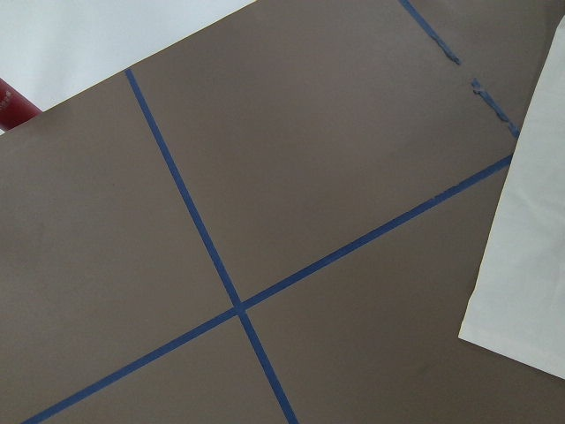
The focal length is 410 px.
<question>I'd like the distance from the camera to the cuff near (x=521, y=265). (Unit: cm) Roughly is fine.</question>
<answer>46 cm.</answer>
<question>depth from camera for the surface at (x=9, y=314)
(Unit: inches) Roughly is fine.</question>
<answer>21 in.</answer>
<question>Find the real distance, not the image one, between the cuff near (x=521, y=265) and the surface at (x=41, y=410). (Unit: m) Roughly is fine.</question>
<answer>0.58 m.</answer>
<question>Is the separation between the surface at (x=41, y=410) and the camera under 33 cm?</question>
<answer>No.</answer>
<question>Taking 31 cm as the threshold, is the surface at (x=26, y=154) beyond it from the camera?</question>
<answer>Yes.</answer>
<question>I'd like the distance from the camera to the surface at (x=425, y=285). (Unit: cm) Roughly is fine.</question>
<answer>47 cm.</answer>
